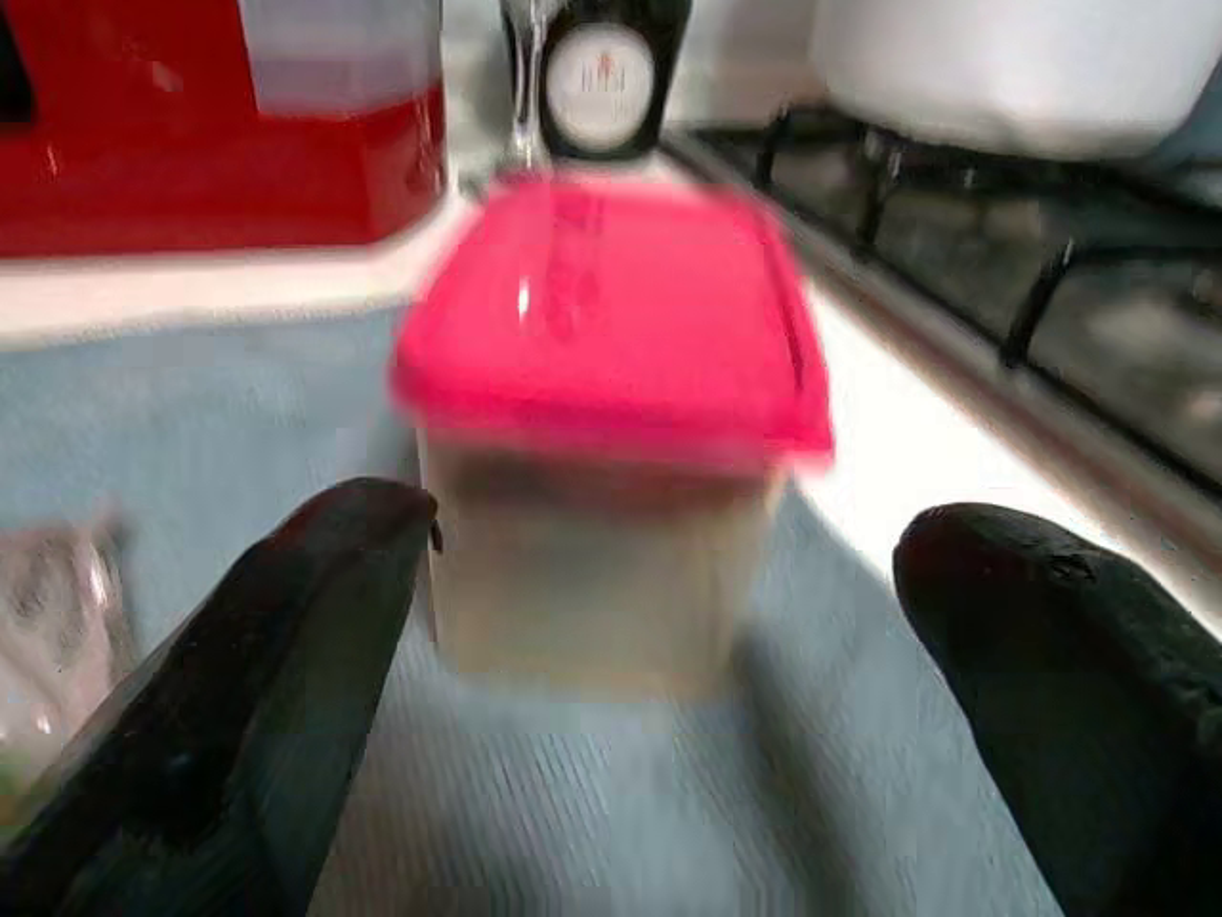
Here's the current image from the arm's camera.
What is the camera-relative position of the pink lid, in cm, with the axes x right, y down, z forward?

[0.1, -2.1, 12.2]

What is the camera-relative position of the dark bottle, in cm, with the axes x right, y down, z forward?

[-0.1, -20.5, 38.8]

